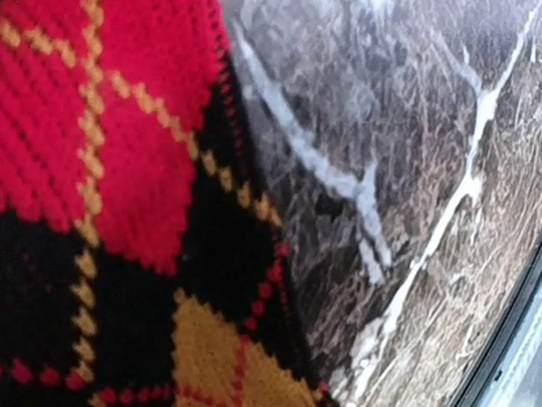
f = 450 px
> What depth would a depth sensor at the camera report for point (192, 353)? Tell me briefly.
Around 2.6 inches.
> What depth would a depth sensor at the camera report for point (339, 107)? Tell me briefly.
Around 3.4 inches.
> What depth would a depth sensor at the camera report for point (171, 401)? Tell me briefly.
Around 2.6 inches.
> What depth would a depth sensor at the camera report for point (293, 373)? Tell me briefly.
Around 3.1 inches.
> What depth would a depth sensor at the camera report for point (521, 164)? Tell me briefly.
Around 6.7 inches.
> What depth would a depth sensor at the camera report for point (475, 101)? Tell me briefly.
Around 5.1 inches.
